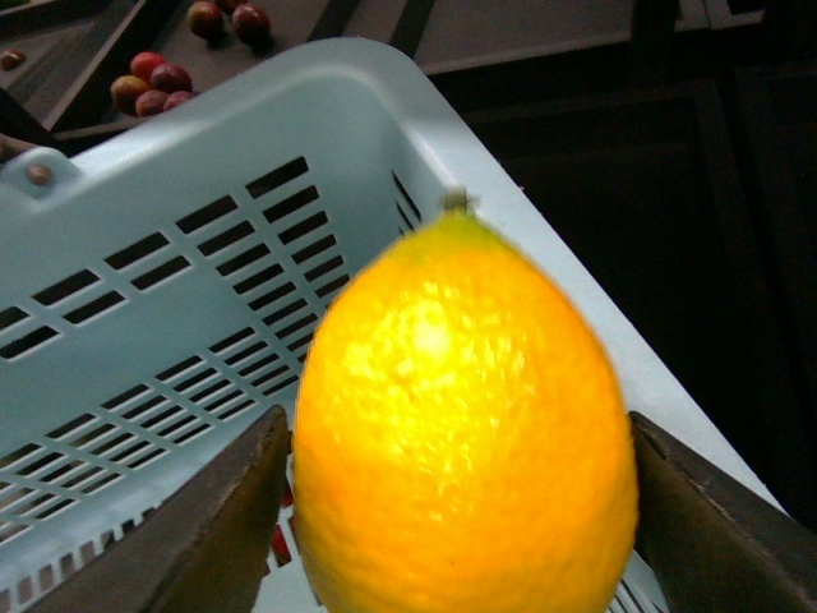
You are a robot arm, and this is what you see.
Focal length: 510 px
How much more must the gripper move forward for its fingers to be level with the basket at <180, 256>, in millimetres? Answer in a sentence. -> Counting only the direction the gripper points, the basket at <180, 256> is ahead of the jaw tips by 125 millimetres.
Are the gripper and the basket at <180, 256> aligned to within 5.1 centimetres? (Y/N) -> N
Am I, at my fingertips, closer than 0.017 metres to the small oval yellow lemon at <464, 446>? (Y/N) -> N
